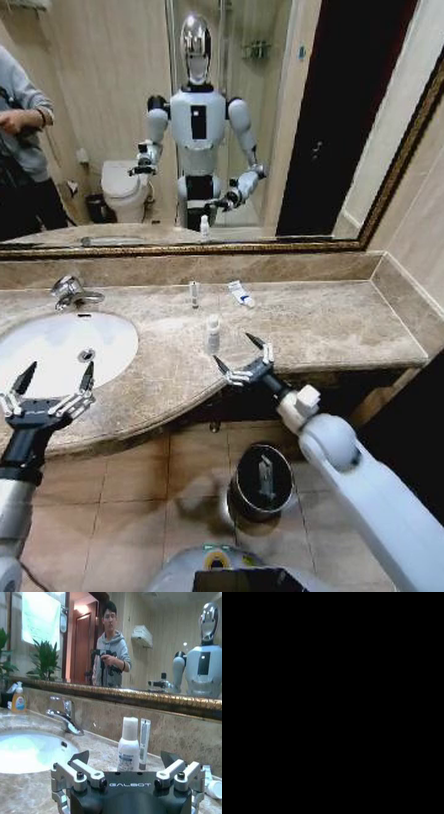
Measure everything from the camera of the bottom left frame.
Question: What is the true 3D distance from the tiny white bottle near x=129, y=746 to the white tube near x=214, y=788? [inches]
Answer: 9 inches.

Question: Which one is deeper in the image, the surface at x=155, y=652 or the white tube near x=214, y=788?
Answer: The surface at x=155, y=652.

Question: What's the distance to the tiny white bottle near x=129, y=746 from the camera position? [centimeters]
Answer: 26 centimeters.

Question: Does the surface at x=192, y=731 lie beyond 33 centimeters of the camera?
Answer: Yes.

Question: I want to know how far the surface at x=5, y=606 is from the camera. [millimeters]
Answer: 1406 millimeters.

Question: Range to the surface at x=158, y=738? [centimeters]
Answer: 55 centimeters.

